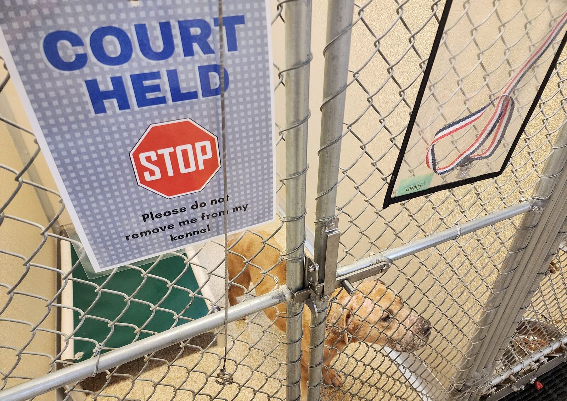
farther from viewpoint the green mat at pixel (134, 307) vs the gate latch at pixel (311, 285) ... the green mat
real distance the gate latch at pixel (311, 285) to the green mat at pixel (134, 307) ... 869 mm
